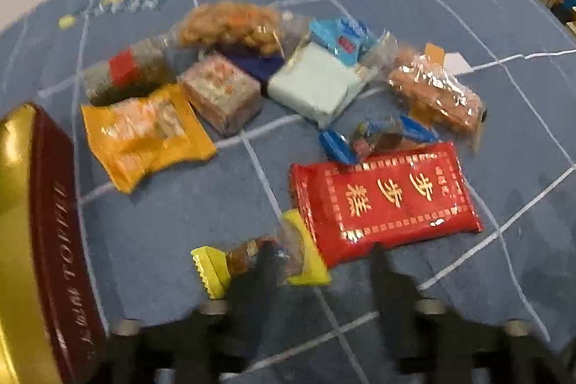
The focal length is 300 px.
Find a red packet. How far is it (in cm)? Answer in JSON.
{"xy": [398, 197], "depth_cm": 15.8}
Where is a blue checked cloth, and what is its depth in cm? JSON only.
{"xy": [555, 173], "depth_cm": 19.6}
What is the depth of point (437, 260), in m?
0.16
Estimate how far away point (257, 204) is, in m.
0.16
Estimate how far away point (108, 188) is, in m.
0.15
